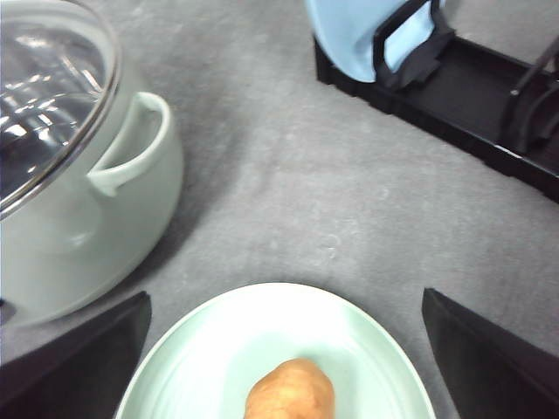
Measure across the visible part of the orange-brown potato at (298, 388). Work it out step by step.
Actual span ≈ 4.9 cm
Edge pixels: (251, 388), (333, 388)
Apparent span = 333 - 251 = 82 px
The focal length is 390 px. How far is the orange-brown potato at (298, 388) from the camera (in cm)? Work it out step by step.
Depth = focal length · actual span / apparent span = 390 · 4.9 / 82 = 23.3 cm
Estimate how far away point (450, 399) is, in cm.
9.9
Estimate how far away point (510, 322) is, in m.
0.280
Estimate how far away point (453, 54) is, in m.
0.413
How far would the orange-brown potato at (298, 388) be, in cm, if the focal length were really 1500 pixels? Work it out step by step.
Depth = focal length · actual span / apparent span = 1500 · 4.9 / 82 = 89.6 cm
